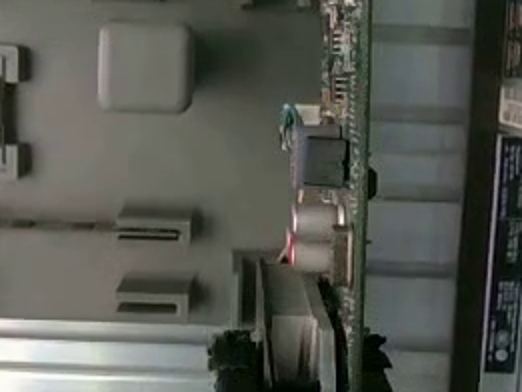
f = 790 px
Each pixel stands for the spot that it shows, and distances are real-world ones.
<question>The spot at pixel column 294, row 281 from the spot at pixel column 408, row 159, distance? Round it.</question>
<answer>26 cm</answer>
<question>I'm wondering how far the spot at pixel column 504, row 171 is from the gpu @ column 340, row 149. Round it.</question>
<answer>27 cm</answer>
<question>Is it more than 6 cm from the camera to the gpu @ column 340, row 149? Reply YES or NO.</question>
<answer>YES</answer>
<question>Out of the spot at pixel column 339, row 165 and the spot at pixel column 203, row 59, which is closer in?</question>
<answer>the spot at pixel column 339, row 165</answer>
